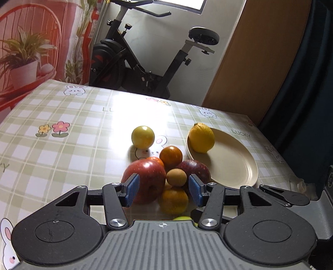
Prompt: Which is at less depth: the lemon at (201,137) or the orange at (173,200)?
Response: The orange.

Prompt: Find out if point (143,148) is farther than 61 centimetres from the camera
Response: No.

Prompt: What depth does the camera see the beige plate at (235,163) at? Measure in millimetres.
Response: Approximately 348 millimetres.

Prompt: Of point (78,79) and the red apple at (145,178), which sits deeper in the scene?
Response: Point (78,79).

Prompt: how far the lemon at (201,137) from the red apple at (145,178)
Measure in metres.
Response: Approximately 0.175 metres.

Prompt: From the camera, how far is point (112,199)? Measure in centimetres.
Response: Approximately 8.2 centimetres.

